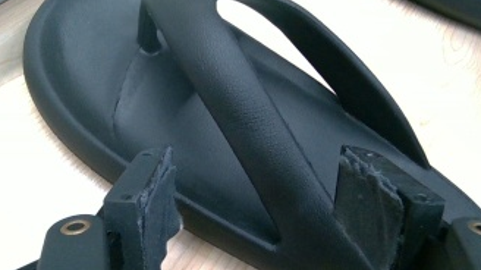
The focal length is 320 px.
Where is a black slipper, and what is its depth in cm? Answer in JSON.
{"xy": [260, 110], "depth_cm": 12.7}
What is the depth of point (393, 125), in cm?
16.9
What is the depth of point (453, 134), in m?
0.227
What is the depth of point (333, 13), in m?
0.243
